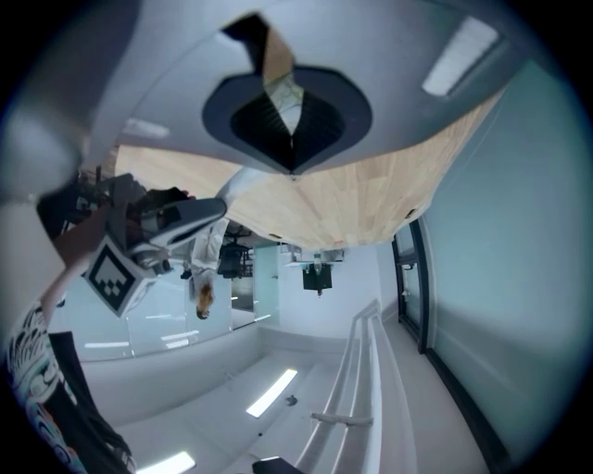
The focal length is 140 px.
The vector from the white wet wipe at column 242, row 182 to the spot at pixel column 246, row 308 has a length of 4.51 meters.
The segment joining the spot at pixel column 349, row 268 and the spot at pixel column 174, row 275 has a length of 3.60 meters.
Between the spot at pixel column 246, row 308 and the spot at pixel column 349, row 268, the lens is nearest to the spot at pixel column 349, row 268.
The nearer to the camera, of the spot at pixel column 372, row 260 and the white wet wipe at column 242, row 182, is the white wet wipe at column 242, row 182.
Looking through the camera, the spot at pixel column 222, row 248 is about 2.58 meters away.
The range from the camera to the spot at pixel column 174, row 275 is 2.10 meters.
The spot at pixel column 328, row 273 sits 2.53 meters from the camera.
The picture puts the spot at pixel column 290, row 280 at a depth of 3.61 meters.
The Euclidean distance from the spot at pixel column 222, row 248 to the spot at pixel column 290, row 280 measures 1.90 meters.
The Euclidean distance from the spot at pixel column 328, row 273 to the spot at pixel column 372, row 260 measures 1.11 meters.
